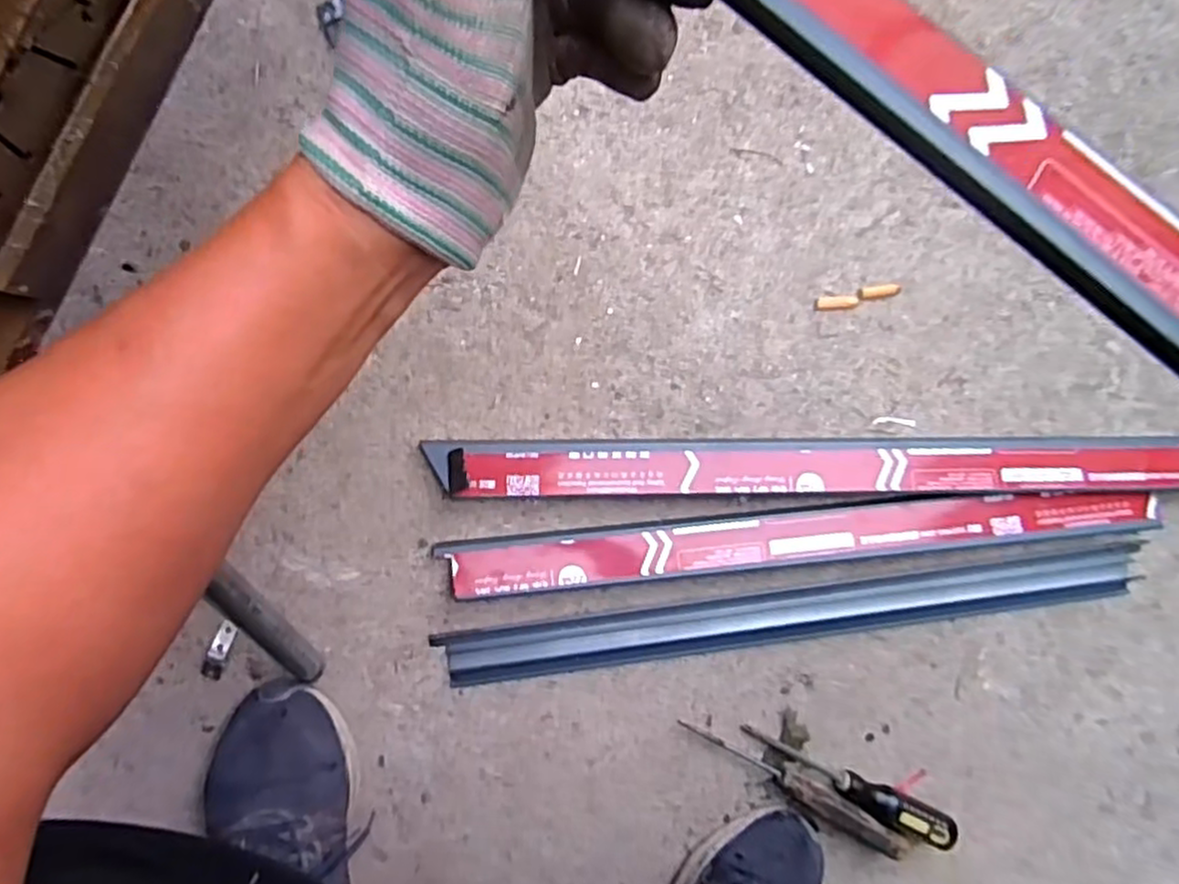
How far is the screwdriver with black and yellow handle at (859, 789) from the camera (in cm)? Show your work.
Edge pixels: (744, 725), (955, 845)
Actual span ≈ 21.0 cm
Span in the image = √((955 − 744)² + (845 − 725)²) = 243 px
Focal length ≈ 730 px
Depth = focal length × actual span ÷ span in the image = 730 × 21.0 ÷ 243 = 63.1 cm
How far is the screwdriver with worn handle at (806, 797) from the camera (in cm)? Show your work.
Edge pixels: (677, 720), (908, 849)
Actual span ≈ 22.8 cm
Span in the image = √((908 − 677)² + (849 − 720)²) = 265 px
Depth = focal length × actual span ÷ span in the image = 730 × 22.8 ÷ 265 = 62.8 cm
